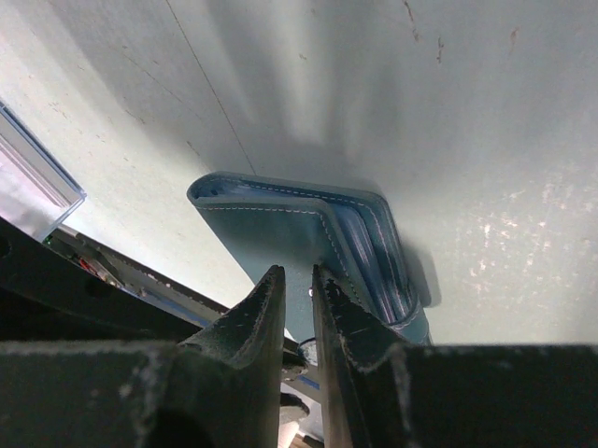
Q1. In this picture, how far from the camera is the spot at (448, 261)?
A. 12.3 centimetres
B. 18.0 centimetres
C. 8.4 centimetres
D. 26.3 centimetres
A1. A

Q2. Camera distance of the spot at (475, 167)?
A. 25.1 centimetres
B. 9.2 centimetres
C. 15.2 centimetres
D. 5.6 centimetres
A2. B

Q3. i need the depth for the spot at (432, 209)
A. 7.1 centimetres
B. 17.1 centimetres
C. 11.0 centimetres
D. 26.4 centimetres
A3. C

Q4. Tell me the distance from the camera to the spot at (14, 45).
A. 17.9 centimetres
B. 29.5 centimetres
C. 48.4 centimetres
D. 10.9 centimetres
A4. A

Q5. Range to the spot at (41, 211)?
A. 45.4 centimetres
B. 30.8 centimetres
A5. B

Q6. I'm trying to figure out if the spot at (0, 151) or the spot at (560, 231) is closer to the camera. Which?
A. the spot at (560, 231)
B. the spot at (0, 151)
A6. A

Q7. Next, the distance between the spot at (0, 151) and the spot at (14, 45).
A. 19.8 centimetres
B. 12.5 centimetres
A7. B

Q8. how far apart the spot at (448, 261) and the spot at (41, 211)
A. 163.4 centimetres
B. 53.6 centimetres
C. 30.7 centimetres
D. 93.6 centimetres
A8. C

